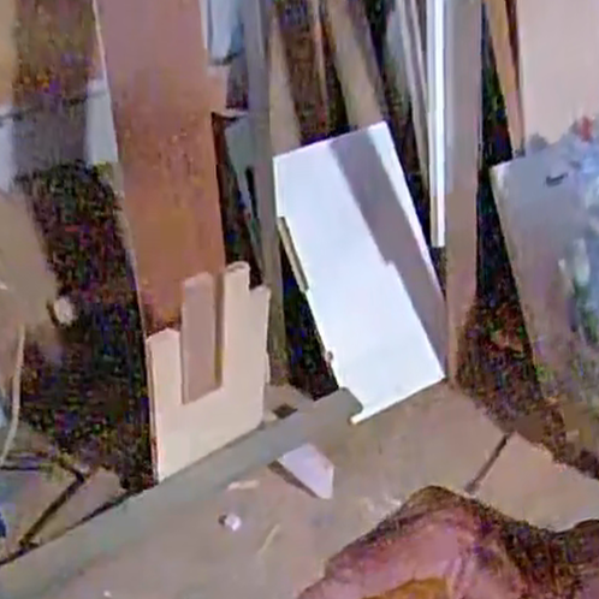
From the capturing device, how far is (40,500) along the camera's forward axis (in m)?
1.601

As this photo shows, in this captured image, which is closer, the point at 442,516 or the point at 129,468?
the point at 442,516

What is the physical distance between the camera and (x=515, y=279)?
1.731 metres

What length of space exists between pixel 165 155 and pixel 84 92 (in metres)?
0.172

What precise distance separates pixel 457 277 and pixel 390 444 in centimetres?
40.6

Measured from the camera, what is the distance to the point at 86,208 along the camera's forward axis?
5.667ft

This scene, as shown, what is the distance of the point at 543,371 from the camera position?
172.4 centimetres

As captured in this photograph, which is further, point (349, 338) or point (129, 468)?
point (349, 338)

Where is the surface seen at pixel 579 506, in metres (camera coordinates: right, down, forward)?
(0.518, 0.382, 1.706)

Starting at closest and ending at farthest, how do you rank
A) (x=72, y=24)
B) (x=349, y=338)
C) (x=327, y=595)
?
(x=327, y=595) → (x=72, y=24) → (x=349, y=338)

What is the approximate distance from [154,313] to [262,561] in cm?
58.6

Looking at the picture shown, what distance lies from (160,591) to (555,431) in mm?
780

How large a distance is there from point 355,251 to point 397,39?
0.392 meters

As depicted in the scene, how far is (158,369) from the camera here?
1.509 m

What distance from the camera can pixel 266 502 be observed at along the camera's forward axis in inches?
63.17

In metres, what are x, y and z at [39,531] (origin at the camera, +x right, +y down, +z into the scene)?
(-0.425, 0.380, 1.558)

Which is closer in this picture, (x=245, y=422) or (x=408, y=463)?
(x=245, y=422)

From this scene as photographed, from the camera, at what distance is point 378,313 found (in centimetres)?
193.2

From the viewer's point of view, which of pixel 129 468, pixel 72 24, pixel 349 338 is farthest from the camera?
pixel 349 338

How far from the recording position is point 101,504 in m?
1.599

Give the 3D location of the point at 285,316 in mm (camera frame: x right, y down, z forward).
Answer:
(-22, 32, 1626)

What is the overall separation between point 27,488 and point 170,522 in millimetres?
258

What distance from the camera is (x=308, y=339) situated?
1676mm
